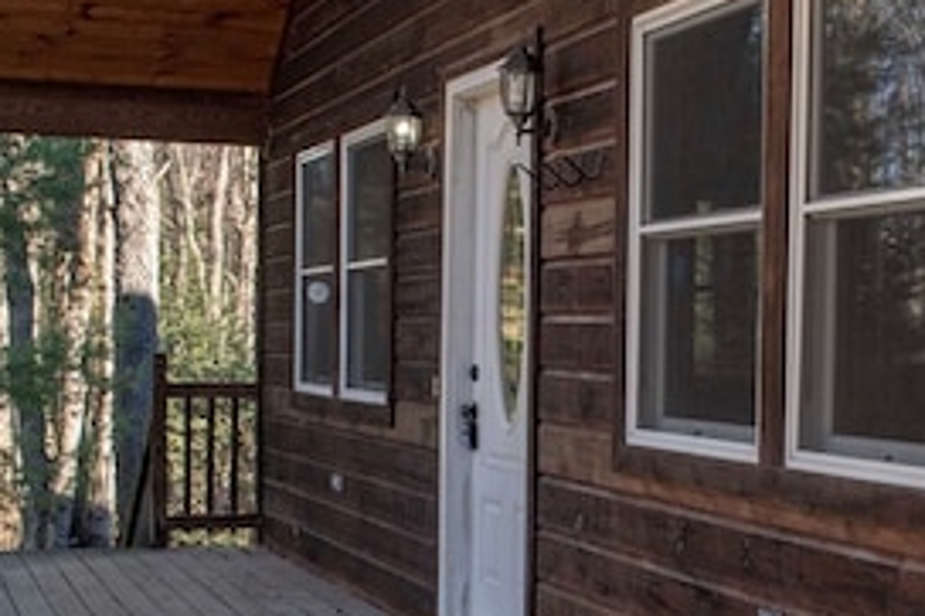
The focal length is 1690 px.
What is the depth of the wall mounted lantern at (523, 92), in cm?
537.5
